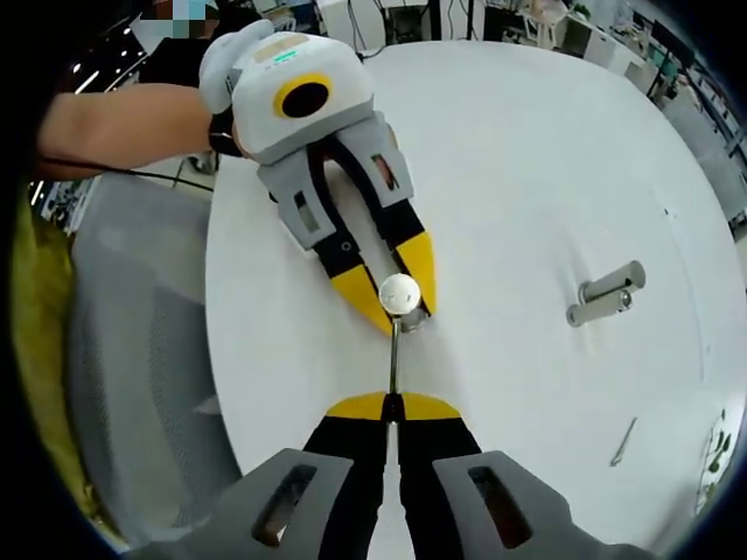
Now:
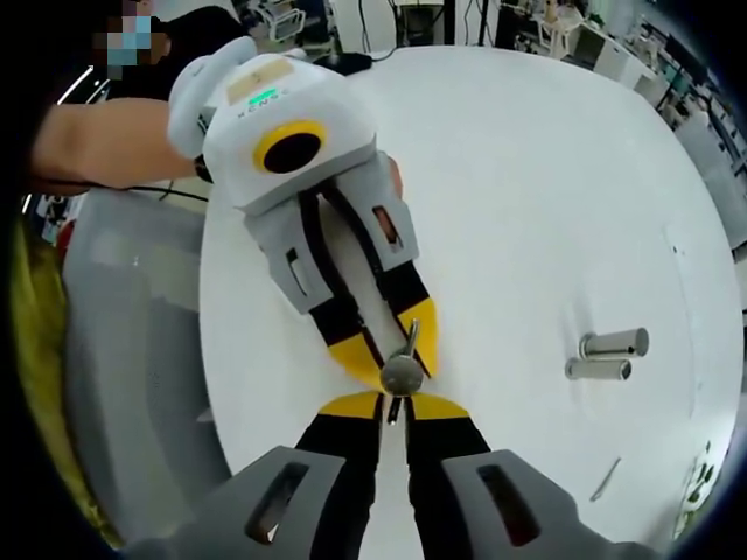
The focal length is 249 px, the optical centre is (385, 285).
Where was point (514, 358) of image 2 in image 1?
[512, 303]
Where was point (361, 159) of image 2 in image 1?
[361, 116]
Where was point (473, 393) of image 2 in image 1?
[475, 339]
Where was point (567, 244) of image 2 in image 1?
[554, 201]
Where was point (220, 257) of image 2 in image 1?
[226, 232]
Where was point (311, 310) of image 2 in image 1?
[314, 245]
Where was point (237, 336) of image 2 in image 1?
[242, 301]
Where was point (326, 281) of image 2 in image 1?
[329, 217]
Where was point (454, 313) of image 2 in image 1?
[450, 261]
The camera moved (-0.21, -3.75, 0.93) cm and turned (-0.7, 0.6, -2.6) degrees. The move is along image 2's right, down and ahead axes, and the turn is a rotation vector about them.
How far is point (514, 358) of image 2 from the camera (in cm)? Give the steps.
In image 1: (512, 303)
Lens distortion: too large to triangulate
Depth by eye: about 15.8 cm
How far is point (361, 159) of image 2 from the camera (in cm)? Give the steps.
In image 1: (361, 116)
Lens distortion: too large to triangulate
Depth by eye: about 10.4 cm
